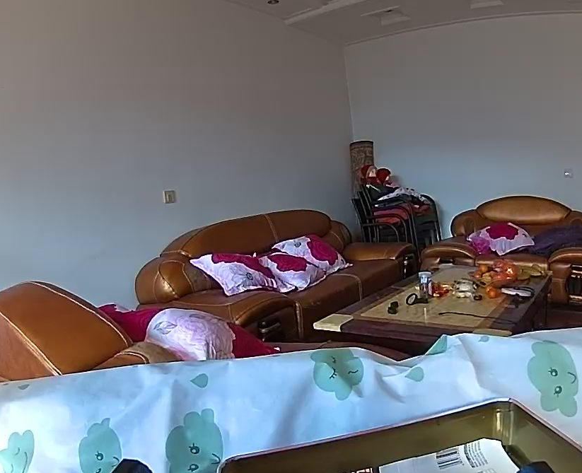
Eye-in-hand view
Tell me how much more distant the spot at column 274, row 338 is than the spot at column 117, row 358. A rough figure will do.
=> around 4 feet
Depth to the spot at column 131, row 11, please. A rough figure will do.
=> around 9 feet
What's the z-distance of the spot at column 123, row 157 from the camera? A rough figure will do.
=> around 9 feet
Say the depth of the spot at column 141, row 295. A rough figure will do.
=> around 9 feet
